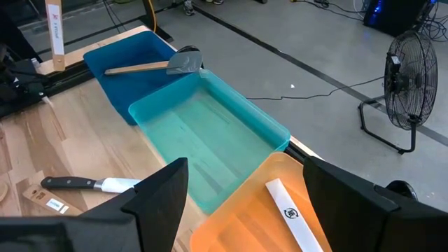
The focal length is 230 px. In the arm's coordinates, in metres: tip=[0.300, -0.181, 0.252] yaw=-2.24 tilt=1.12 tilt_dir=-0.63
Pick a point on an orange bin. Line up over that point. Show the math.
Orange bin: at (238, 224)
Spot straight below the gripper: below the image
Gap right in the image: about -0.020 m
Gap up in the image: about 0.067 m
Image right, in the arm's axes = (cos(yaw), sin(yaw)) = (cos(-2.24), sin(-2.24)) = (-0.620, -0.784)
Image up, in the arm's axes = (-sin(yaw), cos(yaw)) = (0.784, -0.620)
Move = gap right * image right + gap up * image up = -0.020 * (-0.620, -0.784) + 0.067 * (0.784, -0.620) = (0.065, -0.026) m
Target = tip + move = (0.300, -0.181) + (0.065, -0.026) = (0.365, -0.207) m
Length of the move = sqrt(0.065^2 + (-0.026)^2) = 0.070 m
Lined up before the move (within 0.02 m)? 0.070 >= 0.02, so no
